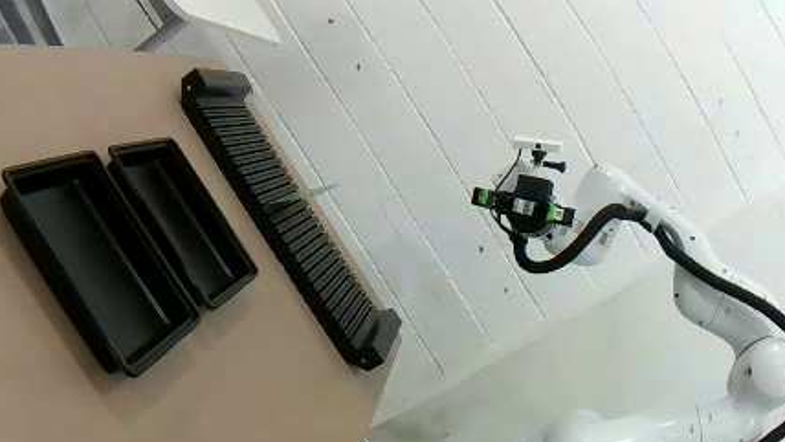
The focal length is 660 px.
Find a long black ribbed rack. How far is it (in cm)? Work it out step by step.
Position in the image: (362, 332)
Edge pixels: (199, 71), (384, 360)
Size in pixels = √((384 − 199)² + (360 − 71)²) = 343 px
Actual size ≈ 47.0 cm
Distance = focal length × actual size ÷ size in pixels = 660 × 47.0 ÷ 343 = 90.4 cm
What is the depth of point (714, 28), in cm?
172.2
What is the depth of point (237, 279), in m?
0.702
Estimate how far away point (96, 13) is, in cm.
209.8
